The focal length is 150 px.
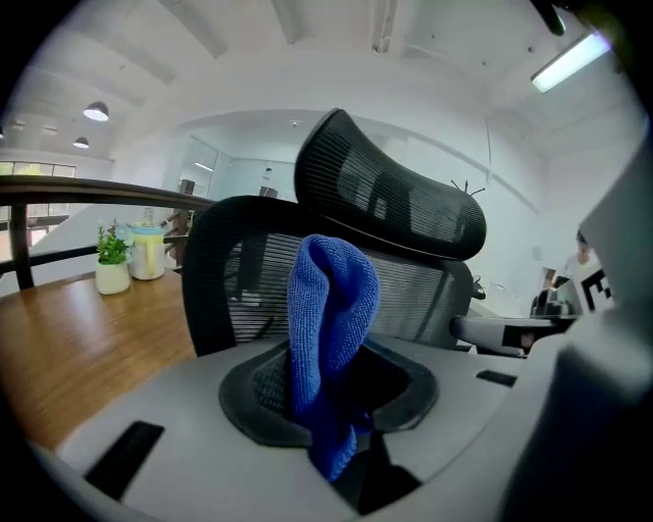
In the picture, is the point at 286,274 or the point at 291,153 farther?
the point at 291,153

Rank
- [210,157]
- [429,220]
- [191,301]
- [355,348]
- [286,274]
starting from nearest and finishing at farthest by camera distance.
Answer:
[355,348] < [191,301] < [286,274] < [429,220] < [210,157]

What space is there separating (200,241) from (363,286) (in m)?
0.142

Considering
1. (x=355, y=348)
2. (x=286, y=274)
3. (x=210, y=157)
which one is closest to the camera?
(x=355, y=348)

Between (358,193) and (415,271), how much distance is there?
0.545 ft

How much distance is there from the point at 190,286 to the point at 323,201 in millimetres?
153

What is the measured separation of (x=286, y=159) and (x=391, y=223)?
3.745 meters

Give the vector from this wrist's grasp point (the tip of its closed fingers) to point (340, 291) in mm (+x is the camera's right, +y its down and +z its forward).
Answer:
(0, -35, -25)

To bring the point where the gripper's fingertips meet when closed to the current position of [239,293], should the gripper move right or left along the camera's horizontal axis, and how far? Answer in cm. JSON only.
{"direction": "left", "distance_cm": 9.7}

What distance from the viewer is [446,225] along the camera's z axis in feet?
0.764

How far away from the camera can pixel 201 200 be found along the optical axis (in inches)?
27.57

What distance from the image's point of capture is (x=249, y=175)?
331.0 centimetres

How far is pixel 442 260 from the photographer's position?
0.842 feet

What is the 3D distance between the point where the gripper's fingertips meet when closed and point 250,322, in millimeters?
101

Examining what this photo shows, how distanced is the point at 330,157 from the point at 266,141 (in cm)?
416.3

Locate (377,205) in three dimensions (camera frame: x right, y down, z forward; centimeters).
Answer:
(6.6, -6.9, 18.6)

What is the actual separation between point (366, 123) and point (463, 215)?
1.644 m

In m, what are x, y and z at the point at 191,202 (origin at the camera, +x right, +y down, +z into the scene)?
(-0.704, -0.298, 0.632)

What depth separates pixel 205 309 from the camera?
11.9cm

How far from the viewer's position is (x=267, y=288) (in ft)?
0.521

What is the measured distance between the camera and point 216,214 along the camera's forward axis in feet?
0.405

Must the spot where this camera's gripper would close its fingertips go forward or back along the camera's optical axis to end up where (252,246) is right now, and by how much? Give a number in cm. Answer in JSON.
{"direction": "forward", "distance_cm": 3.8}

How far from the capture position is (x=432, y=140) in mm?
1110

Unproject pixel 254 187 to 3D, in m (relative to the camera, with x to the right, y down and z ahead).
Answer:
(-1.716, -1.744, 3.349)

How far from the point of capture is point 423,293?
248 millimetres

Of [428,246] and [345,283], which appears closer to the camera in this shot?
[345,283]

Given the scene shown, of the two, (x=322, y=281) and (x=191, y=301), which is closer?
(x=322, y=281)
